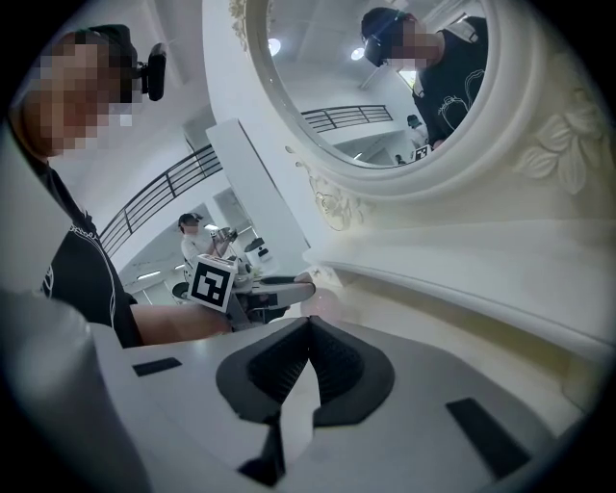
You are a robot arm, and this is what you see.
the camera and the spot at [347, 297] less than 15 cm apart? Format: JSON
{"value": false}
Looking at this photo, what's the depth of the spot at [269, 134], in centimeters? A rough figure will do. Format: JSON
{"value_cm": 43}
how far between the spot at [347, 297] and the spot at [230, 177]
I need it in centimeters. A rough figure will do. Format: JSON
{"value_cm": 100}
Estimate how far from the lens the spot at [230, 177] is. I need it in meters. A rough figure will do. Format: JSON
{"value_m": 0.85}
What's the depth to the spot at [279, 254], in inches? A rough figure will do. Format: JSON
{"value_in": 38}
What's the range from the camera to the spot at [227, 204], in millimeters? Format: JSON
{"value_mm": 2831}
